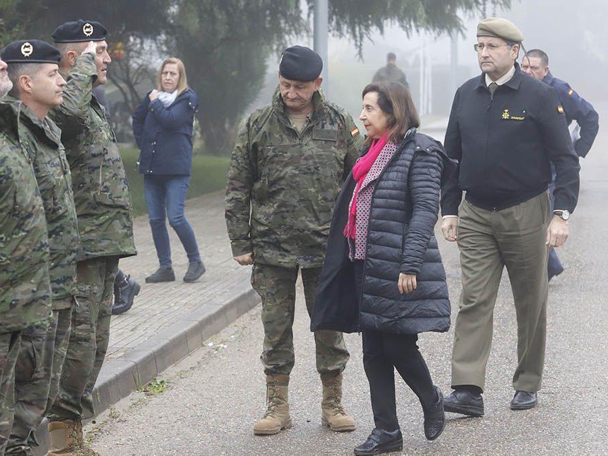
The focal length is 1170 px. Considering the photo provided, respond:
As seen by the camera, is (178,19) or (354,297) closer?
(354,297)

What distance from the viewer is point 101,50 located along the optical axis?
541 cm

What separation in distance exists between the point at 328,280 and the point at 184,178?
484 centimetres

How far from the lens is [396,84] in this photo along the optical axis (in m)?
5.55

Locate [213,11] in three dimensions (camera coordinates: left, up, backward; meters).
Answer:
(1.47, 3.49, -18.92)

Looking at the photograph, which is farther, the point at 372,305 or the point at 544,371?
the point at 544,371

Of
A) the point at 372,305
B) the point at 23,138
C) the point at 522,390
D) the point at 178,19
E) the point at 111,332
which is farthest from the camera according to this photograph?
the point at 178,19

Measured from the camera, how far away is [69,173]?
15.4ft

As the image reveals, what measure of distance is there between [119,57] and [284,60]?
1530 cm

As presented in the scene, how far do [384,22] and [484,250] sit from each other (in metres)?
12.9

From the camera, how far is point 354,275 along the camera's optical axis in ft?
18.6

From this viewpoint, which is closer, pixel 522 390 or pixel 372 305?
pixel 372 305

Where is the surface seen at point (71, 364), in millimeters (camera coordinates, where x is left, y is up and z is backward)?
(1062, -623, -5329)

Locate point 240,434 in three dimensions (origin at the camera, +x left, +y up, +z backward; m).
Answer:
(0.33, -1.06, -6.03)

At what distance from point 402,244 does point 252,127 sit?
113 cm

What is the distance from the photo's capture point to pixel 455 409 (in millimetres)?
6160

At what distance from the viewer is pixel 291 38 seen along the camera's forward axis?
64.3ft

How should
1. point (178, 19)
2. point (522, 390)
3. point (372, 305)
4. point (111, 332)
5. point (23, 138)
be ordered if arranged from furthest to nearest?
1. point (178, 19)
2. point (111, 332)
3. point (522, 390)
4. point (372, 305)
5. point (23, 138)

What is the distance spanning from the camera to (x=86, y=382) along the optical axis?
544cm

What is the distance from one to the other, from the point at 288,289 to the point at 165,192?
14.7ft

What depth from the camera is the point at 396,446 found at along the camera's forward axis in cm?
562

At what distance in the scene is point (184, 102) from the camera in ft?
33.3

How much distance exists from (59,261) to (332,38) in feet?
51.9
